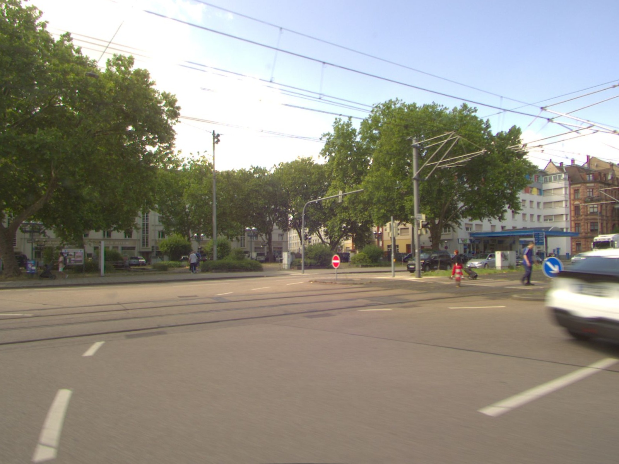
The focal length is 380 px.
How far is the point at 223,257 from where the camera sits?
3832cm

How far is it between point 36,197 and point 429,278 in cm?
3392

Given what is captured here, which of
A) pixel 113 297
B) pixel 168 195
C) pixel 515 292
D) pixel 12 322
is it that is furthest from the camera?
pixel 168 195

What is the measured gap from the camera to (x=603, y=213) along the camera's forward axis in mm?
80982

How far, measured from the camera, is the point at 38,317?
831 cm

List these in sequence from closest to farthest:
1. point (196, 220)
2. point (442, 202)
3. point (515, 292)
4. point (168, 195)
point (515, 292)
point (442, 202)
point (196, 220)
point (168, 195)

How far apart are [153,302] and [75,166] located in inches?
707

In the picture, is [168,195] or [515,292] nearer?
[515,292]

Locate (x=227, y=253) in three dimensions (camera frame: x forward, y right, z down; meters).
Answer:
(38.58, -8.35, 2.12)

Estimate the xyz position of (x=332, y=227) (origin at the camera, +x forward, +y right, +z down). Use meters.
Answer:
(60.47, 3.59, -0.65)

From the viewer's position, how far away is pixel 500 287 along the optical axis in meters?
15.3

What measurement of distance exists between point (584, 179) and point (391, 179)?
6060 centimetres

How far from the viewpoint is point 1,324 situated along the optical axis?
24.5ft

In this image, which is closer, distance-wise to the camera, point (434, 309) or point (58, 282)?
point (434, 309)

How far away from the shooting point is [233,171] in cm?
6210

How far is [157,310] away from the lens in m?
9.31

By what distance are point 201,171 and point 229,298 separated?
2038 inches

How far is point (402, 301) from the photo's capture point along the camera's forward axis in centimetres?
1100

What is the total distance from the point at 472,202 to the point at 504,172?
4698 mm

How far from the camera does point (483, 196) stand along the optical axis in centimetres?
4533

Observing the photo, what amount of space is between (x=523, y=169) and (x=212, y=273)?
1404 inches

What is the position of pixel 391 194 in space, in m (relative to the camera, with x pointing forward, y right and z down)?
(47.71, 10.22, -4.46)

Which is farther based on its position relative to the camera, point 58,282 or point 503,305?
point 58,282
